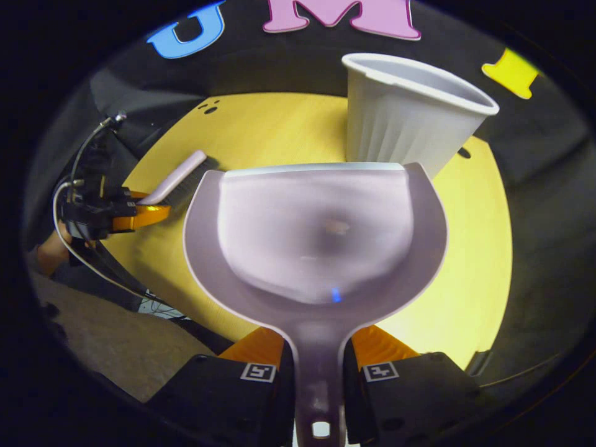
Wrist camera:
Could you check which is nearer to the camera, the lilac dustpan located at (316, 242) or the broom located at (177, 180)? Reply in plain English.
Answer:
The lilac dustpan is closest.
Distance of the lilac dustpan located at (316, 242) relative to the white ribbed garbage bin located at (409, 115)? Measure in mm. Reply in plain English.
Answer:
Around 176 millimetres.
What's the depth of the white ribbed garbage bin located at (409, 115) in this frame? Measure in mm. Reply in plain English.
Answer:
Around 151 millimetres.
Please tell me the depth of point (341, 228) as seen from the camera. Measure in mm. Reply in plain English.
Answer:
169 millimetres, roughly.
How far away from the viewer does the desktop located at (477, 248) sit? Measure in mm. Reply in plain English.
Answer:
Roughly 266 millimetres.
